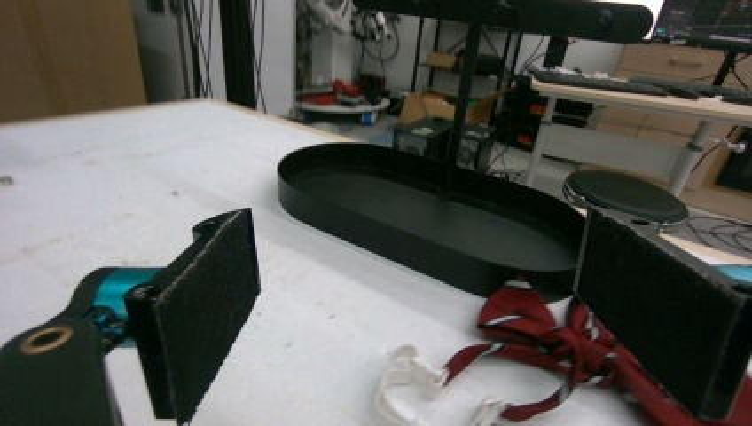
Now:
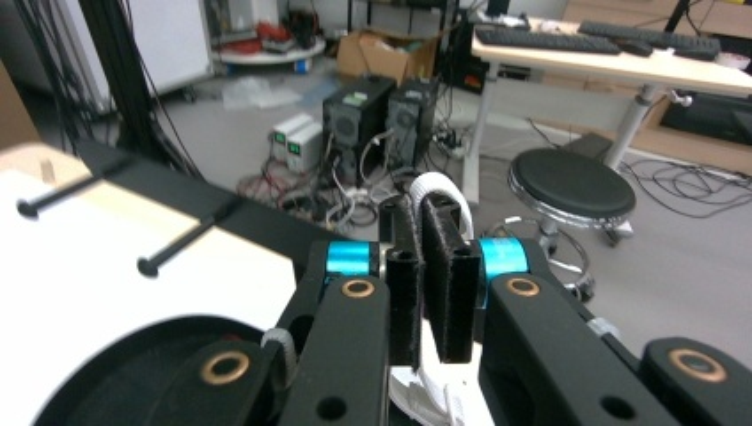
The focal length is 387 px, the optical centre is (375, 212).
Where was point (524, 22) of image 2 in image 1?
[577, 73]
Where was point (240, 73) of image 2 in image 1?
[314, 120]
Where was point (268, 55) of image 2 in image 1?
[340, 107]
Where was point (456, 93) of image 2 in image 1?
[509, 149]
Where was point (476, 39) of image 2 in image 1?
[534, 80]
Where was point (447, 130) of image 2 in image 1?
[501, 173]
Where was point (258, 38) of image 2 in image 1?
[333, 92]
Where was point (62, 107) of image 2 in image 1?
hidden
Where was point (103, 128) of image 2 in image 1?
hidden
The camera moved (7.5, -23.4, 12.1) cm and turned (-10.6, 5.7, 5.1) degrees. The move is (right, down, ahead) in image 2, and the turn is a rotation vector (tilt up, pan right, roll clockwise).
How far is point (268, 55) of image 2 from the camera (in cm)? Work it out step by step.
Same point in image 1: (340, 107)
Lens distortion: small
Corrected for the turn = (340, 107) rotated by (10.6, -5.7, -5.1) degrees = (283, 28)
Shift in y = 28 − 55 = -27 px
Pixels from centre = 28 − 212 = -184 px
Depth = (focal length × move down − pixels from centre × move ahead) ÷ shift = (387 × (-23.4) − (-184) × 12.1) ÷ (-27) = (-9055.8 − (-2226.4)) ÷ (-27) = -6829.4 ÷ (-27) = 252.9 cm
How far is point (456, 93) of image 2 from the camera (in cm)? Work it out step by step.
Same point in image 1: (509, 149)
Lens distortion: small
Corrected for the turn = (509, 149) rotated by (10.6, -5.7, -5.1) degrees = (463, 65)
Shift in y = 65 − 93 = -28 px
Pixels from centre = 65 − 212 = -147 px
Depth = (focal length × move down − pixels from centre × move ahead) ÷ shift = (387 × (-23.4) − (-147) × 12.1) ÷ (-28) = (-9055.8 − (-1778.7)) ÷ (-28) = -7277.1 ÷ (-28) = 259.9 cm
